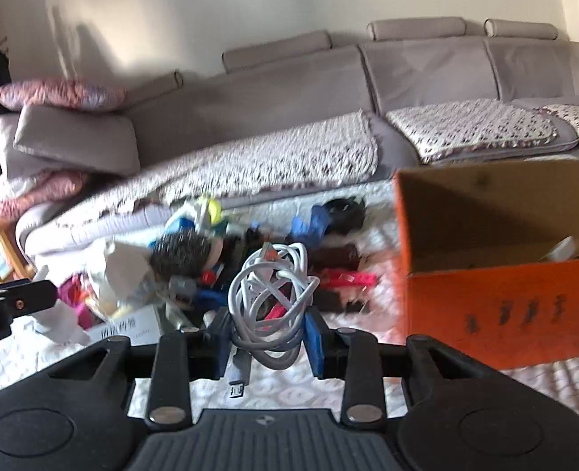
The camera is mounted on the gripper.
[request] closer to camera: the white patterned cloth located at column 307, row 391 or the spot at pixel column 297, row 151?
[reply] white patterned cloth located at column 307, row 391
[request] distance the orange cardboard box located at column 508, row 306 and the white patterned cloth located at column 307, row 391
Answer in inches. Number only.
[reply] 6.1
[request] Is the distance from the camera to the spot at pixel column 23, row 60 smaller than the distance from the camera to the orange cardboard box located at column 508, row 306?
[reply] No
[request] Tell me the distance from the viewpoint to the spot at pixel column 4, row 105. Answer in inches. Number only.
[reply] 37.3
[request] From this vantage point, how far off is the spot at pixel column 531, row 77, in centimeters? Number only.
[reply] 115.0
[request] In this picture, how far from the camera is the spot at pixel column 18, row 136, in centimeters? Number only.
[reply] 87.6
